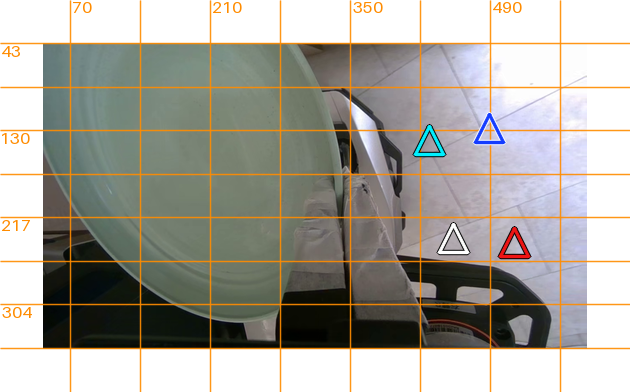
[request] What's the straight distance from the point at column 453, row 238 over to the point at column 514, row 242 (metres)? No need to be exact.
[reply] 0.22m
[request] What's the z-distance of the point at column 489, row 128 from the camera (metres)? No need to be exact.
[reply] 0.95m
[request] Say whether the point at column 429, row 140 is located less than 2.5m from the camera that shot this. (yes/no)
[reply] yes
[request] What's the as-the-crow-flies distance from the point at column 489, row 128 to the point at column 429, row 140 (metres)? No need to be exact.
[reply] 0.20m
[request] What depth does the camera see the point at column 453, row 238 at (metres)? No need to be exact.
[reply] 1.15m
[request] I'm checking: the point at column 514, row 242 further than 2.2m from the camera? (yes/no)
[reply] no
